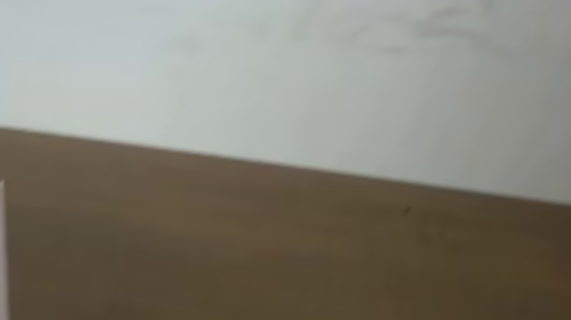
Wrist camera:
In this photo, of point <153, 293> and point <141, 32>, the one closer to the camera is point <153, 293>.
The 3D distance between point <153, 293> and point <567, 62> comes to 38.7 centimeters.
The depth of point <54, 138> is 60.7 centimeters.
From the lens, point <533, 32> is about 59.9 centimeters away.
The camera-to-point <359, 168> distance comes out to 64.1 centimeters.
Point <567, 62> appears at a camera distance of 60.8 centimeters.
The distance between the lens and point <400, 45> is 59.9 centimeters.
